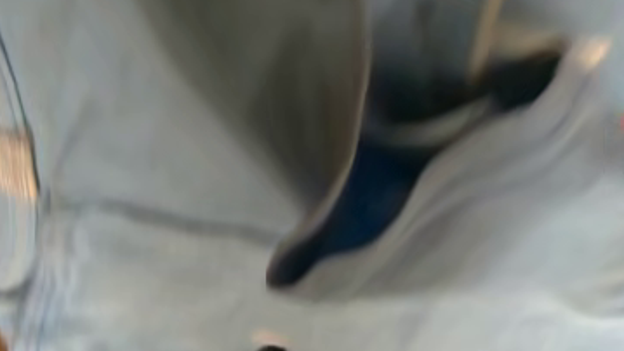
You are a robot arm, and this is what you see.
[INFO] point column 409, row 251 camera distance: 6.8 in.
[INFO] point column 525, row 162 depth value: 5.8 in.
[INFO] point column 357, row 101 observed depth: 6.1 in.
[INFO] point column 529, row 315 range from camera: 7.6 in.
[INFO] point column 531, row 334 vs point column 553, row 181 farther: Point column 531, row 334.
